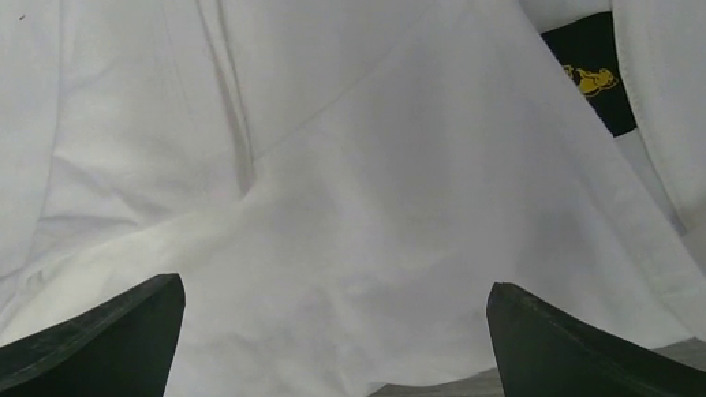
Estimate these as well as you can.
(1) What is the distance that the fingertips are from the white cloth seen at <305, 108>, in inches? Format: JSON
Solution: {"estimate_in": 3.3}
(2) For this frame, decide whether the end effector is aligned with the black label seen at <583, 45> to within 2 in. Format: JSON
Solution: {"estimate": false}
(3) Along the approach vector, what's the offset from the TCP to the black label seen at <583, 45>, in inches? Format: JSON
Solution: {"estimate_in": 2.7}
